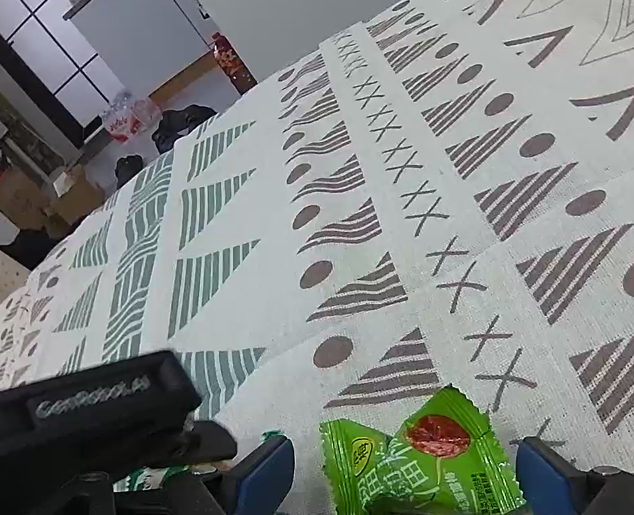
**Question:** is pixel (613, 153) behind pixel (29, 202) depth-wise
(Y/N)
**Answer:** N.

**Question:** Compute the depth of pixel (444, 344) in camera coordinates. Measure in mm.
**Answer:** 178

**Question:** I'd like to know how much farther pixel (148, 338) is than pixel (492, 134) from where the camera is. Measure in mm.
**Answer:** 66

**Question:** Along the viewing direction, how far away is pixel (221, 24)? Measure in mm.
**Answer:** 1319

**Question:** Q: distance between pixel (29, 202) and pixel (221, 24)? Measure in mm.
**Answer:** 1188

**Question:** What is the Euclidean distance between pixel (444, 344) and pixel (485, 140)? Measure in mm.
**Answer:** 111

